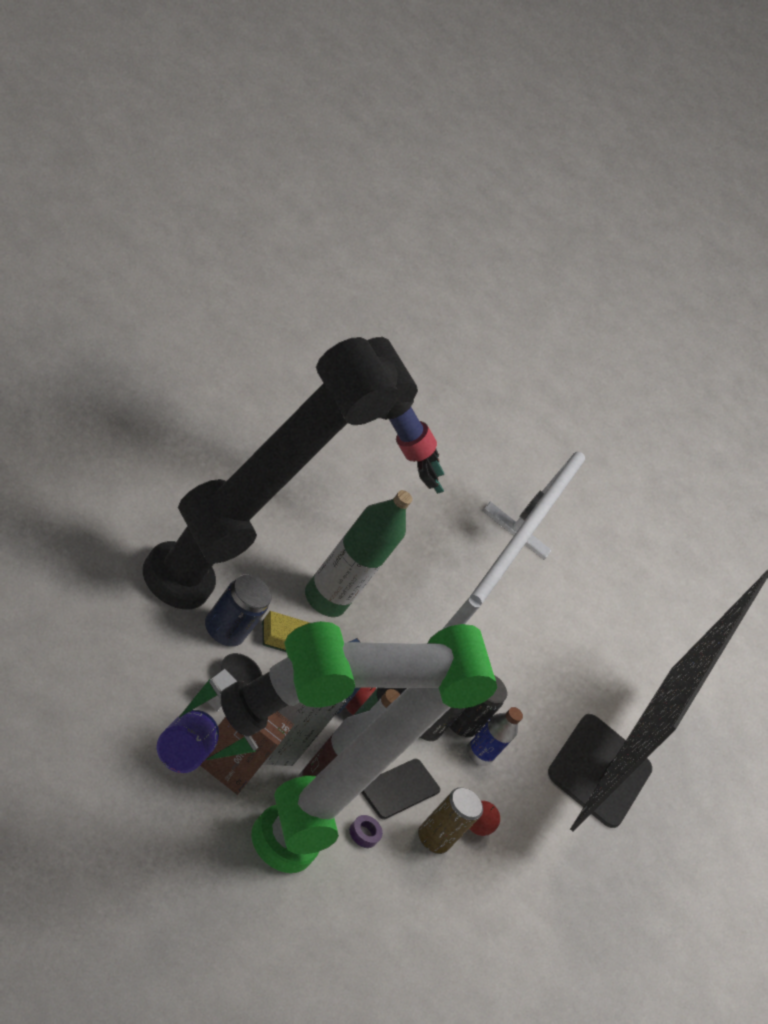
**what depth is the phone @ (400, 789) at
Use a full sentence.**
Seen from the camera, the phone @ (400, 789) lies at a depth of 4.22 m.

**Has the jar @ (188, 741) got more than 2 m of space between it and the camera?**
Yep

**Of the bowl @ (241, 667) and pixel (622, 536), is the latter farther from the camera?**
Yep

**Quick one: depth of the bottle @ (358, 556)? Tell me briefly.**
The depth at the bottle @ (358, 556) is 4.30 m.

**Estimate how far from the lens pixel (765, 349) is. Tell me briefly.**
In camera coordinates, pixel (765, 349) has a depth of 5.72 m.

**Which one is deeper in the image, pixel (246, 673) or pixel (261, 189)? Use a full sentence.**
Out of pixel (261, 189) and pixel (246, 673), the one further from the camera is pixel (261, 189).

